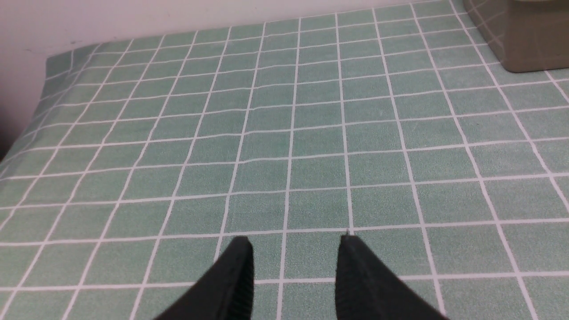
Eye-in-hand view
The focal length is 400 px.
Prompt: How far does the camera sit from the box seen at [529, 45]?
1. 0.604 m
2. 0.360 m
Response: 2

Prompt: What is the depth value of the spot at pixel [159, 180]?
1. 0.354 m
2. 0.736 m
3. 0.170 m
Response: 1

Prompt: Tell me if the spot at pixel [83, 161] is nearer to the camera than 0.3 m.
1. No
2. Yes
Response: 1

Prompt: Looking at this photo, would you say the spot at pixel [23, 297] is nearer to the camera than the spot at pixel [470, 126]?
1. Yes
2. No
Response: 1

